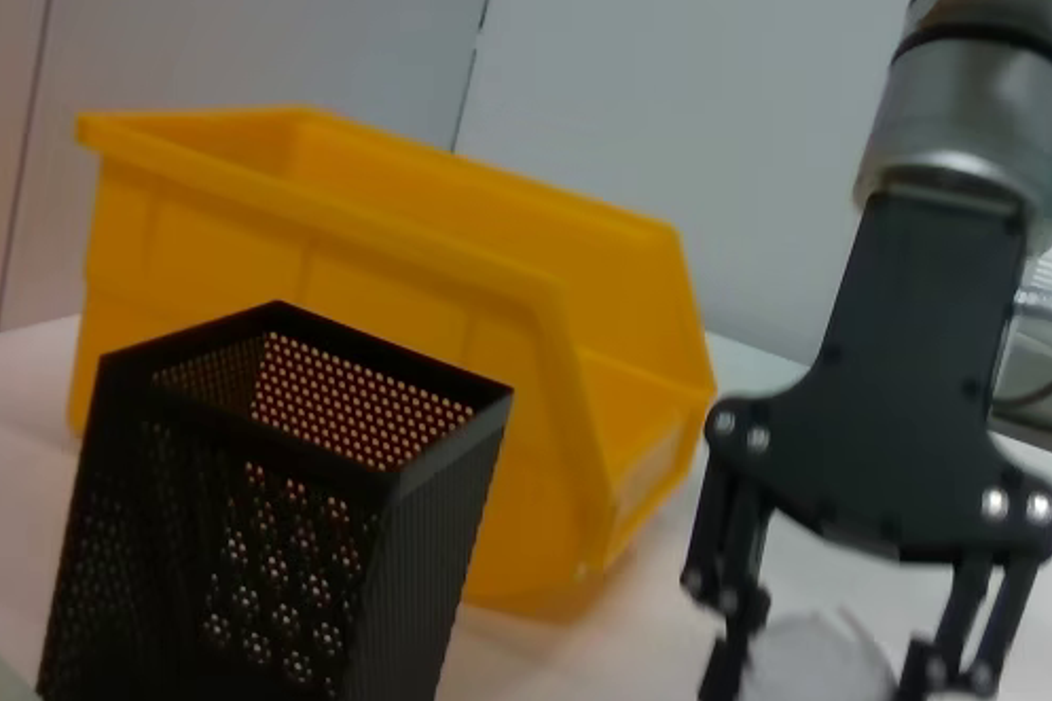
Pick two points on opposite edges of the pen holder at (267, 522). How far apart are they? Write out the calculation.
Real span ≈ 9.8 cm
Opposite edges: (72, 486), (468, 568)
Span in pixels = √((468 - 72)² + (568 - 486)²) = 404 px
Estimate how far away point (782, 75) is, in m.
0.856
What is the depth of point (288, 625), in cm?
27.0
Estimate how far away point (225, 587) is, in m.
0.273
